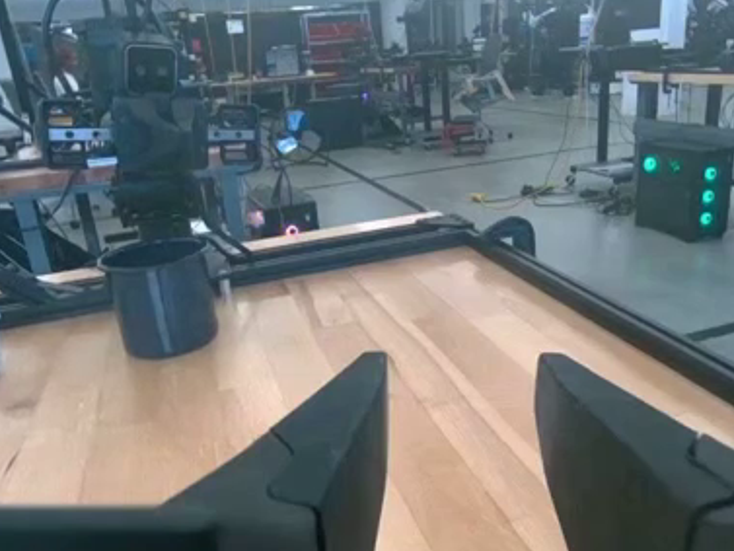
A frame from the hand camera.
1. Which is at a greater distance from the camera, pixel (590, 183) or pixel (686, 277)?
Probably pixel (590, 183).
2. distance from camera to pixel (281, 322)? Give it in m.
Approximately 0.650 m.
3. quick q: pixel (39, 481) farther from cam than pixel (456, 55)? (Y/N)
N
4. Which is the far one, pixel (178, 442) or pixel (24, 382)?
The more distant is pixel (24, 382).
